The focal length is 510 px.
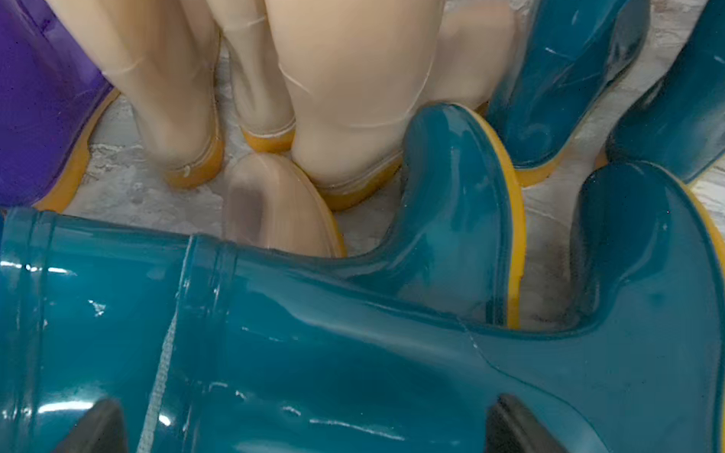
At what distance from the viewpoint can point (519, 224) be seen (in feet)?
1.063

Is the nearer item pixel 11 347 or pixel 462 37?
pixel 11 347

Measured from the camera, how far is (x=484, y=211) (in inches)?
12.68

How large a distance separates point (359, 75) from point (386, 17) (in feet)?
0.121

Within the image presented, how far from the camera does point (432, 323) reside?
23.5 cm

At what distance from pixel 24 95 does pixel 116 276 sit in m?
0.211

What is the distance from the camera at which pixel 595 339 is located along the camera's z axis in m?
0.279

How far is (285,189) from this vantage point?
0.335 metres

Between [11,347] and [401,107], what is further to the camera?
[401,107]

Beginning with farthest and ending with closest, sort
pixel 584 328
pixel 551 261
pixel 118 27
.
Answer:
pixel 551 261
pixel 584 328
pixel 118 27

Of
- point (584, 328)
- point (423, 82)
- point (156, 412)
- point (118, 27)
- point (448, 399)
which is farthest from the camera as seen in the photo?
point (423, 82)

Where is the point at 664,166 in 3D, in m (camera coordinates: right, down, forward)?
(0.194, -0.040, 0.355)

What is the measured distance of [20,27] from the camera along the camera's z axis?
32.2 centimetres

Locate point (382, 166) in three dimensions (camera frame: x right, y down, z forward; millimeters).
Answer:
(12, -43, 383)

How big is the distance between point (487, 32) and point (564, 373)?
0.882ft

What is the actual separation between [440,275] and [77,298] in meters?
0.187

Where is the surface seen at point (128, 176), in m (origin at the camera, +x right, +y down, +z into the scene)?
(-0.207, -0.042, 0.430)

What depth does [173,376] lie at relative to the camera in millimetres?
208

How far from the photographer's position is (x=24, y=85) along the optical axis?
33.1cm

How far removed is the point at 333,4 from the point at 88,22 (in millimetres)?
128

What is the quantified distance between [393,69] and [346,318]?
148 millimetres

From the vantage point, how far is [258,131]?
39.6 centimetres

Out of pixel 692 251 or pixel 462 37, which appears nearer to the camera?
pixel 692 251
